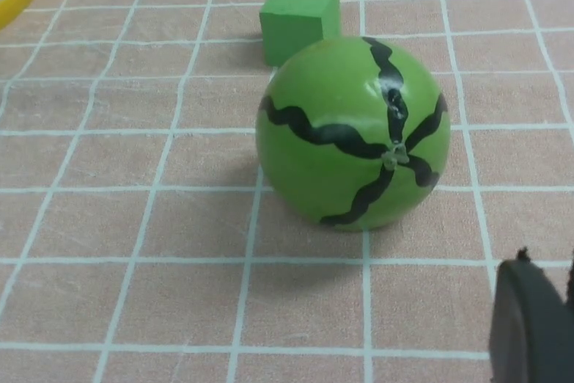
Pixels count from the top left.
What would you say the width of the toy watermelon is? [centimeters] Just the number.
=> 7.1
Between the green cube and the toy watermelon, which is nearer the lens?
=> toy watermelon
